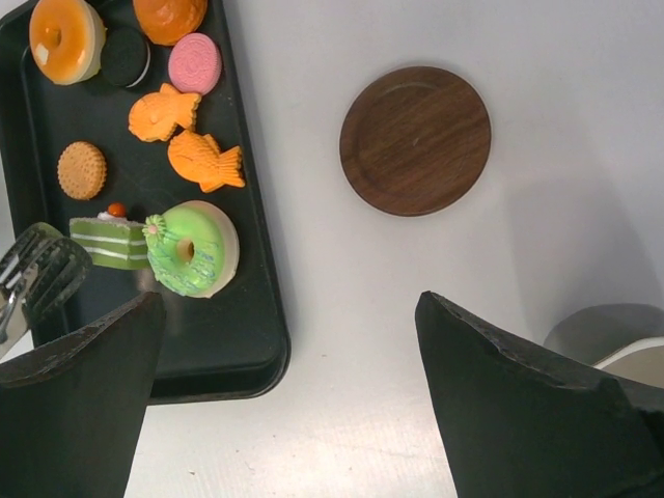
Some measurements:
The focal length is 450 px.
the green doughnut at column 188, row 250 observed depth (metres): 0.306
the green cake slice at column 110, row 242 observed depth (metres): 0.320
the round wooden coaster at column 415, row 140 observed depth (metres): 0.271
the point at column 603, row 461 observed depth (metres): 0.064
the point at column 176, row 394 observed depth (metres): 0.319
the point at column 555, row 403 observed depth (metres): 0.074
